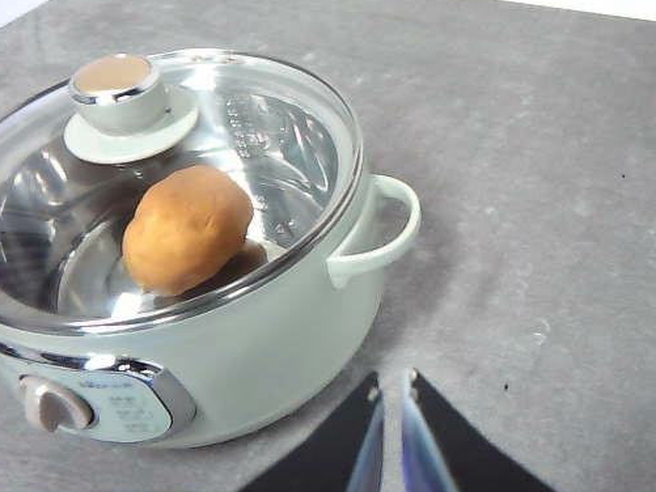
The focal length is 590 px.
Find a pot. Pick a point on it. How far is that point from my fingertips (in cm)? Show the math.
Where the fingertips would meet: at (393, 385), depth ~ 13.4 cm
Pot: at (105, 361), depth ~ 27.4 cm
Forward = object depth - fingertip depth = 27.4 - 13.4 = 14.0 cm
Right of the fingertips ~ -13.3 cm
Down from the fingertips ~ 1.6 cm
Straight-line distance = sqrt(forward**2 + right**2 + down**2) = sqrt(14.0**2 + (-13.3)**2 + 1.6**2) = 19.4 cm
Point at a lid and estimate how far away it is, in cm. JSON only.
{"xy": [50, 211], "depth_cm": 38.1}
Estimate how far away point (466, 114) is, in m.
0.584
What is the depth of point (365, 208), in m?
0.329
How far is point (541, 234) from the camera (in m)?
0.470
